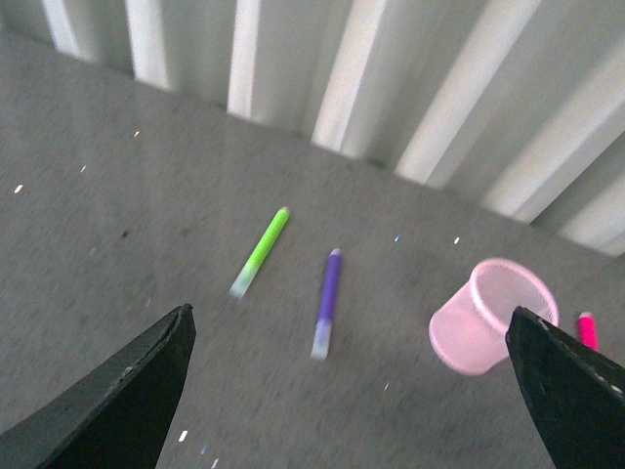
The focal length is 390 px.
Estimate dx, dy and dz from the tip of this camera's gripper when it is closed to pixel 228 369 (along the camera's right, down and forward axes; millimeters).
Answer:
(-86, 97, 254)

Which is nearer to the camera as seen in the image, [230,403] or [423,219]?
[230,403]

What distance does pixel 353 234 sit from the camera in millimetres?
508

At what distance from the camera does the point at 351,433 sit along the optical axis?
34.5 centimetres

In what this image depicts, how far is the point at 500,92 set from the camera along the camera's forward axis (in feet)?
1.638

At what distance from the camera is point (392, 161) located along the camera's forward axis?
0.650 meters

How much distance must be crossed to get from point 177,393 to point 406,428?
32.6 cm

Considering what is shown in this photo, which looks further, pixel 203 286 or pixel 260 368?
pixel 203 286

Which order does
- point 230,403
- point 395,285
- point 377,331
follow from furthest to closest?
point 395,285
point 377,331
point 230,403

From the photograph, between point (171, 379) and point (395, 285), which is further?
point (395, 285)

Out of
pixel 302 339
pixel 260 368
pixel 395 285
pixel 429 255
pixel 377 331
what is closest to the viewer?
pixel 260 368

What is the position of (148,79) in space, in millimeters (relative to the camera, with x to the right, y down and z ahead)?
(-258, -253, 610)

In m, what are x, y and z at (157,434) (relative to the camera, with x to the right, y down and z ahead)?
(-0.033, 0.041, 0.082)

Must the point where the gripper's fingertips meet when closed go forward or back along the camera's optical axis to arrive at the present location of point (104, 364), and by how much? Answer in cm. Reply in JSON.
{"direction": "back", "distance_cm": 2.7}

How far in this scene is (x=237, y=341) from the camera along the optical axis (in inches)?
14.81

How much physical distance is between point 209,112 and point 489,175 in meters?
0.459

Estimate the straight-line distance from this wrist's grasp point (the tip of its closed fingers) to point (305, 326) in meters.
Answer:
0.311

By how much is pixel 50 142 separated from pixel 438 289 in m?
0.521

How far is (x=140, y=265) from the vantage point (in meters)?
0.403

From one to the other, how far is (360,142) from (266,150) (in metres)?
0.148

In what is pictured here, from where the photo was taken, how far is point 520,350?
95mm

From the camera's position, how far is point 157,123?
55.9 cm

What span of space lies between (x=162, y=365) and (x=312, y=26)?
536 mm

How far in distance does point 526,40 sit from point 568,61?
0.081 m

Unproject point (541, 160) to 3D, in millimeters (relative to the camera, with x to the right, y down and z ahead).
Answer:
(329, -114, 554)

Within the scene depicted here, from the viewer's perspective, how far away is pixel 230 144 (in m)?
0.570

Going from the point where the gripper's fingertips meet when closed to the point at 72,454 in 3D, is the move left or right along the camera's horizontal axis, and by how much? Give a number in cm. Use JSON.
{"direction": "left", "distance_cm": 4.4}
